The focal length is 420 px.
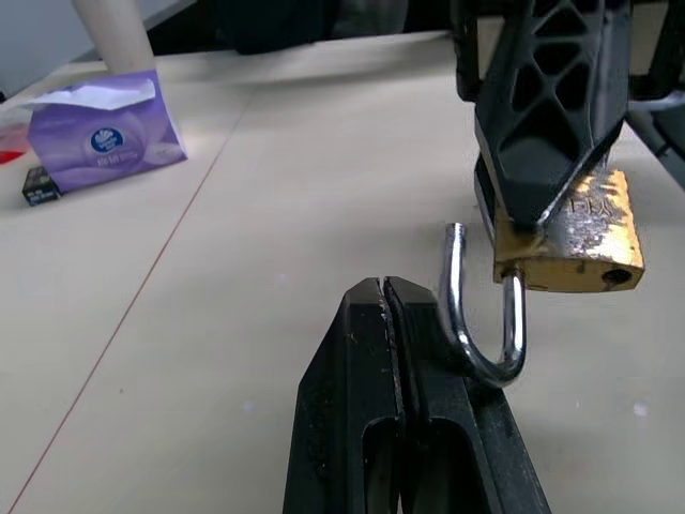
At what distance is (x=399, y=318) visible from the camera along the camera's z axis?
0.073m

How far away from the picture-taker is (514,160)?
0.242 feet

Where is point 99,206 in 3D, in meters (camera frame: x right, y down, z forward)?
(-0.222, -0.050, 0.383)

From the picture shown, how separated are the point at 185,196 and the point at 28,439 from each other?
21.9 cm

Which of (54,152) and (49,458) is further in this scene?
(54,152)

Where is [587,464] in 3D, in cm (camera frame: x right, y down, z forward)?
(10.2, 8.5, 17.3)

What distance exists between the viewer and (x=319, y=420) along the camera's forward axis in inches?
2.38

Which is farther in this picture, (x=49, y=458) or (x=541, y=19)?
(x=49, y=458)

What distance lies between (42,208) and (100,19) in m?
0.350

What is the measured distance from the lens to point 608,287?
0.069 meters

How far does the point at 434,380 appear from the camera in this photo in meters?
0.062

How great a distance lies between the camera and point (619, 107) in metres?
0.076

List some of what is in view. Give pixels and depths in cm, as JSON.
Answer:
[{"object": "silvery shackle", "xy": [515, 330], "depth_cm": 6.6}, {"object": "brass padlock", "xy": [569, 245], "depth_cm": 6.7}]

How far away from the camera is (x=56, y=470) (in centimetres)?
20.3

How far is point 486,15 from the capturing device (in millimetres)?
108

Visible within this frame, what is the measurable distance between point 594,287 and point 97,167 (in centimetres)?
43.4

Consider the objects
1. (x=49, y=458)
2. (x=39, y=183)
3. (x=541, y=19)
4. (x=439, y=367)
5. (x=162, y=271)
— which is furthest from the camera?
(x=39, y=183)
